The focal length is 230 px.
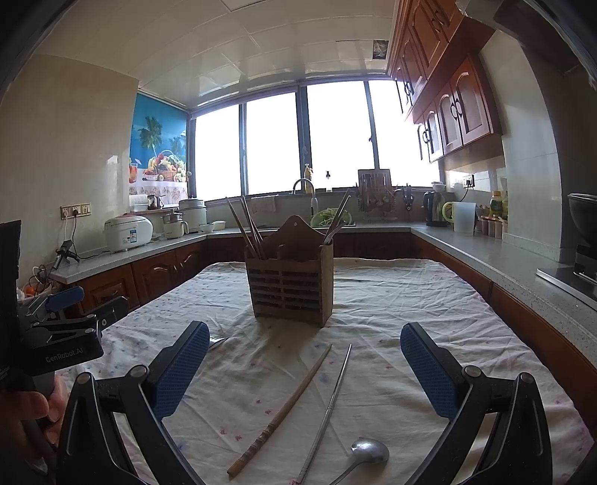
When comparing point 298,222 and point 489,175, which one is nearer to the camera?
point 298,222

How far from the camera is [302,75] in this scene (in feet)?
5.91

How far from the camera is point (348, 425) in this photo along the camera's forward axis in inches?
6.90

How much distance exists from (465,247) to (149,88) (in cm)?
269.6

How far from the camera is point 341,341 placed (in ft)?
1.08

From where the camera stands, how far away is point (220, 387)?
0.769ft

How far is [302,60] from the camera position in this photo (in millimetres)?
1528

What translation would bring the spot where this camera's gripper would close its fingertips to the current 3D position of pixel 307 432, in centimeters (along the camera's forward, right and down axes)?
(4.2, 0.2, 13.1)

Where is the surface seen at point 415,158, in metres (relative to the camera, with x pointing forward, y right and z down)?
(1.824, 1.043, -0.907)

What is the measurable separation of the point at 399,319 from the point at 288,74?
7.895ft

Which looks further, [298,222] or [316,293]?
[298,222]

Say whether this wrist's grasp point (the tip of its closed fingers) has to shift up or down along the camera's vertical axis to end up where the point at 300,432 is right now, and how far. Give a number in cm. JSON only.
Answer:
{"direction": "down", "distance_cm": 13.2}

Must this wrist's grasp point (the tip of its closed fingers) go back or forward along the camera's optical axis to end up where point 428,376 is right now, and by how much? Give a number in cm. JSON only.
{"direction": "back", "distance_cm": 5.8}

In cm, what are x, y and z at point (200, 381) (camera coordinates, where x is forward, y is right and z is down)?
(24.2, -13.2, 16.1)

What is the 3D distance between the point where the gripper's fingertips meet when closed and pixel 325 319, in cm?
27.5

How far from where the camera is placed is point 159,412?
0.172 ft

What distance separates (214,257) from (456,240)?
1552 millimetres

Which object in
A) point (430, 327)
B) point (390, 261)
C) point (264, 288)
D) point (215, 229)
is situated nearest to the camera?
point (430, 327)

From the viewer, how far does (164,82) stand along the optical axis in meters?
1.39

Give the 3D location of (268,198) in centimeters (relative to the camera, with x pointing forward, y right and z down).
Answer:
(201.7, -32.0, -51.7)

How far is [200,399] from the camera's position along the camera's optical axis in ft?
0.69

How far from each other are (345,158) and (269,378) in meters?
2.08

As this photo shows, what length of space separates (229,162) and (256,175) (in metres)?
0.37

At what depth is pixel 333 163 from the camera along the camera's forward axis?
6.634ft

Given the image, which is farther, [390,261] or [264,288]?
[390,261]

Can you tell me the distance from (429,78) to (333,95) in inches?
49.39

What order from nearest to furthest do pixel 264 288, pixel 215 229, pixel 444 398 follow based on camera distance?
pixel 444 398 → pixel 264 288 → pixel 215 229
